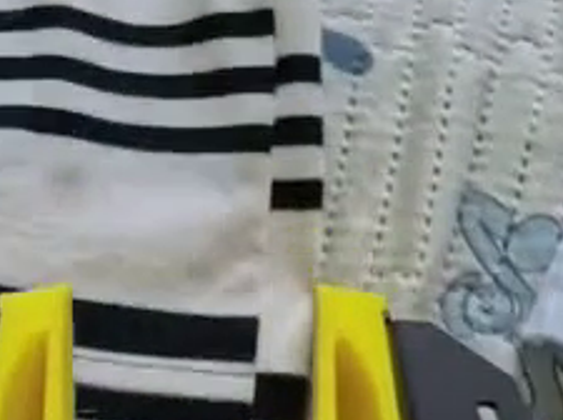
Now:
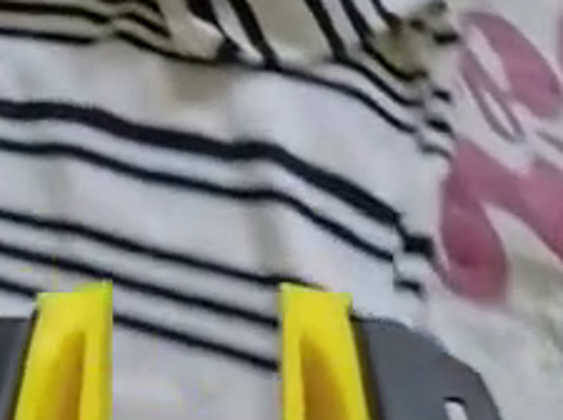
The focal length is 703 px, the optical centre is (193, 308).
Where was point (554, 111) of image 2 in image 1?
out of view
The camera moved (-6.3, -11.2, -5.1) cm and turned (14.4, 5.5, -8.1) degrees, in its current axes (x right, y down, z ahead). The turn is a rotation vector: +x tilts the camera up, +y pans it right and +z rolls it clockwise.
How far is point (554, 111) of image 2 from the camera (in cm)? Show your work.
Same point in image 1: out of view, so can't triangulate
Estimated depth ≈ 38.2 cm
